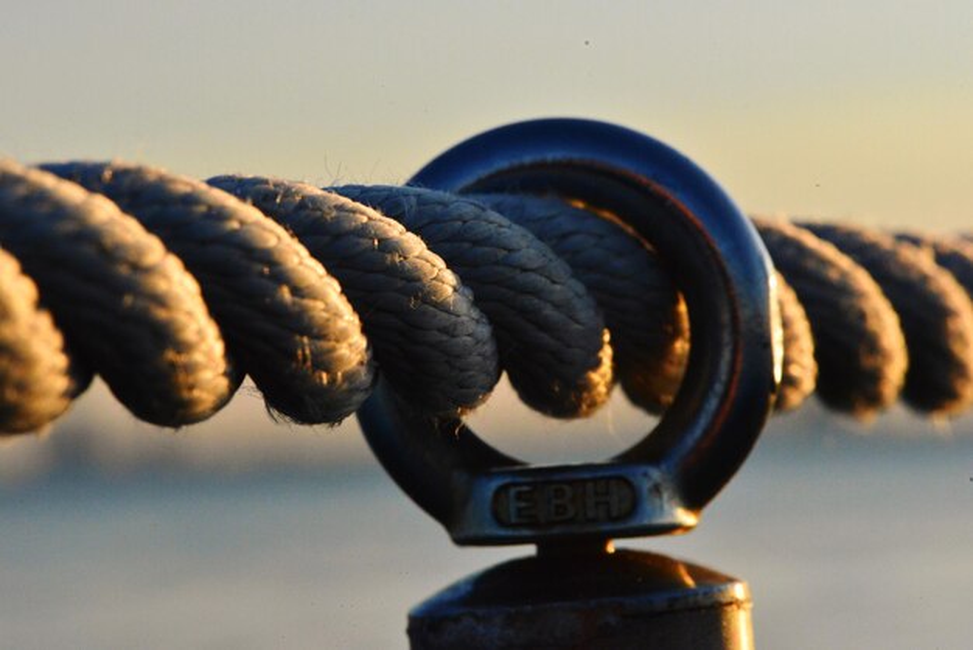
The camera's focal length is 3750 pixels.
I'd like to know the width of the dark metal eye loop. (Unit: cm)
That'd be about 6.9 cm.
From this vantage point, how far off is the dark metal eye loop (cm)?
Around 61.7 cm.
